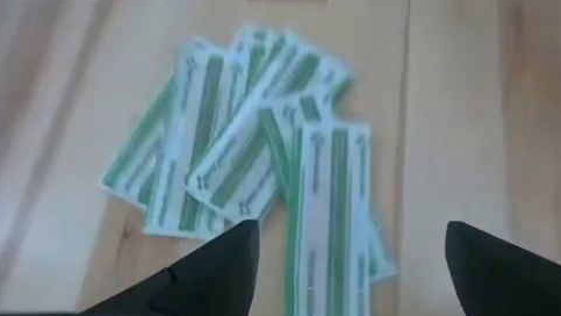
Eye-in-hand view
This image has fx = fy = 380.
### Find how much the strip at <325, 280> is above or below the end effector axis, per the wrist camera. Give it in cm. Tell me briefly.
I'd say 4.0 cm down.

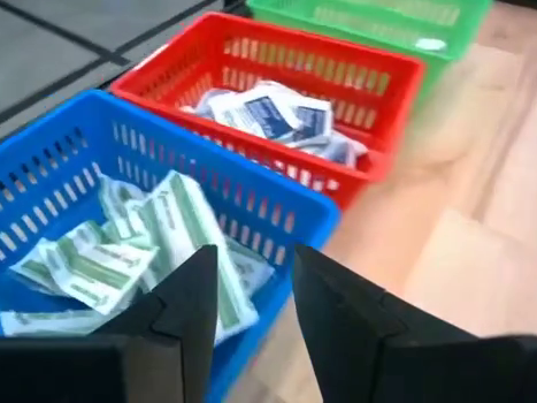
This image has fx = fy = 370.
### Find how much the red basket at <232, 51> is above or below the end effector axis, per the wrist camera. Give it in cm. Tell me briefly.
I'd say 6.4 cm up.

